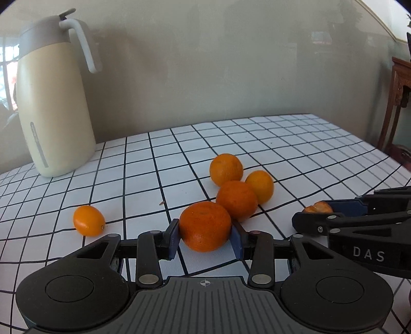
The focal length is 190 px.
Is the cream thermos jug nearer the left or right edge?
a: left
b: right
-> a
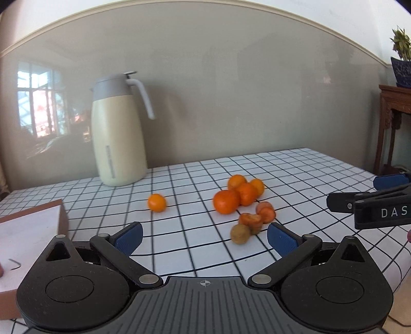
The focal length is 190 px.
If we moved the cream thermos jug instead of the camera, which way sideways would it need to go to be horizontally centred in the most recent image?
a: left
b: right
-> b
